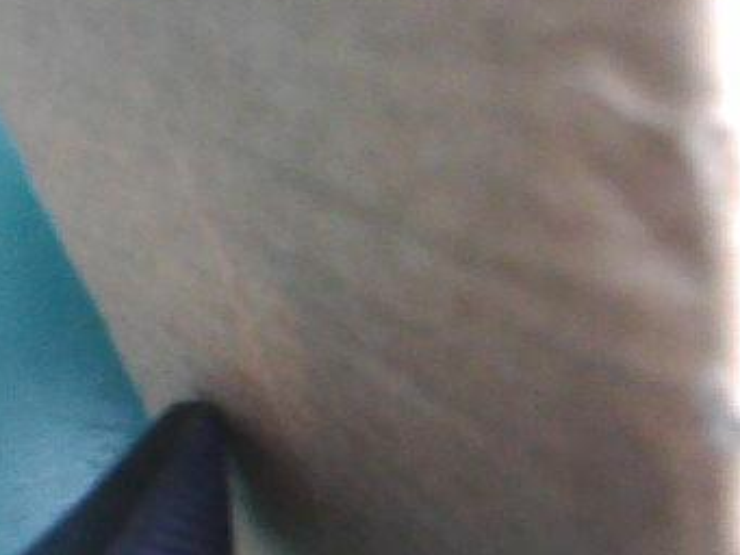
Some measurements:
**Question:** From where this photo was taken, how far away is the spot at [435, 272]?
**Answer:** about 2.8 inches

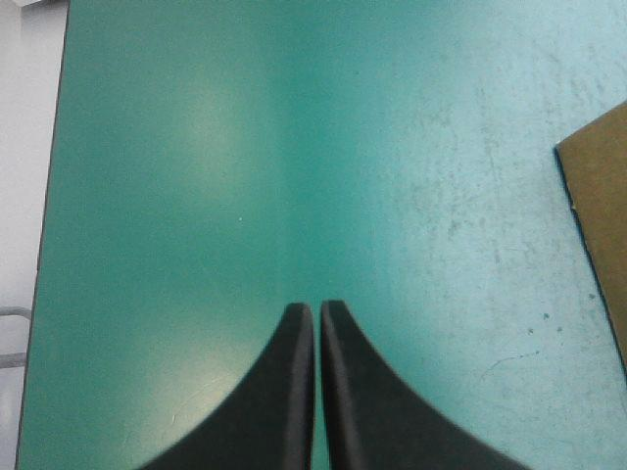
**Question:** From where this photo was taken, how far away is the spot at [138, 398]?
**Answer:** about 13.5 inches

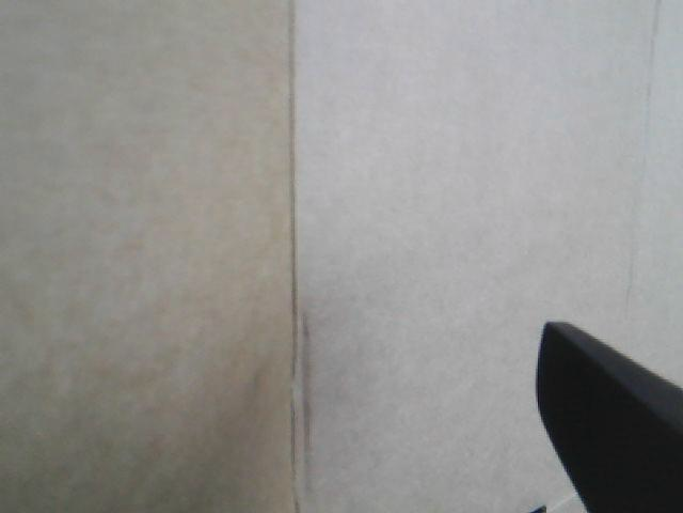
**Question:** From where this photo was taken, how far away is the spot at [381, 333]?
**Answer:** about 6.5 inches

